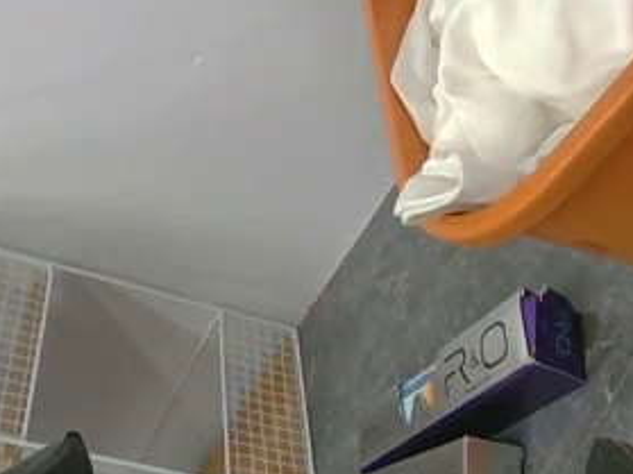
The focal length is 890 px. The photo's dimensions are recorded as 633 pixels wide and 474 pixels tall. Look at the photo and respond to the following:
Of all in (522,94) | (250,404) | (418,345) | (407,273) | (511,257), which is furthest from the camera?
(250,404)

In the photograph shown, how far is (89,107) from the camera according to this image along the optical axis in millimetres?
703

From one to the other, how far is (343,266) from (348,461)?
0.638ft

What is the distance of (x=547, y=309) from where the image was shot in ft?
1.586

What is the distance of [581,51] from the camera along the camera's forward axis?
1.021ft

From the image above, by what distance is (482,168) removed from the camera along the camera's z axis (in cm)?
29.1

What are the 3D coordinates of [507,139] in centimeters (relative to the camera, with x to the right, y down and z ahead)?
(7.2, -3.6, 33.6)

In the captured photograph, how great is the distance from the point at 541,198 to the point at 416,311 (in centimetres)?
39.7

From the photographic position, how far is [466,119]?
34.8 cm

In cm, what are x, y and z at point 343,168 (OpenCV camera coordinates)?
(2.4, -5.6, 76.5)

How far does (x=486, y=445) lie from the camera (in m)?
0.498

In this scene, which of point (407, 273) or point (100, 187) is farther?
point (100, 187)

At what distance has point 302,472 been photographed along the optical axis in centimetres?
75.5

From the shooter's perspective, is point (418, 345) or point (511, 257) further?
point (418, 345)

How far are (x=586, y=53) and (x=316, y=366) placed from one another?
543mm

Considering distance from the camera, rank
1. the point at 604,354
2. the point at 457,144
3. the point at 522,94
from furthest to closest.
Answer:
the point at 604,354 > the point at 457,144 > the point at 522,94

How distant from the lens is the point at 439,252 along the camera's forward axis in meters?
0.670

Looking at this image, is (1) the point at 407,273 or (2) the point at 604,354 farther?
(1) the point at 407,273

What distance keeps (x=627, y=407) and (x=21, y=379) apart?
1.550 ft

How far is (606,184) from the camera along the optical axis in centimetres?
28.8

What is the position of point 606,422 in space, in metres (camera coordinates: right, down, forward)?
(0.153, 0.098, 0.454)

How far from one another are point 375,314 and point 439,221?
41.7 cm

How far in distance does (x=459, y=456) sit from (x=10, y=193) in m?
0.449
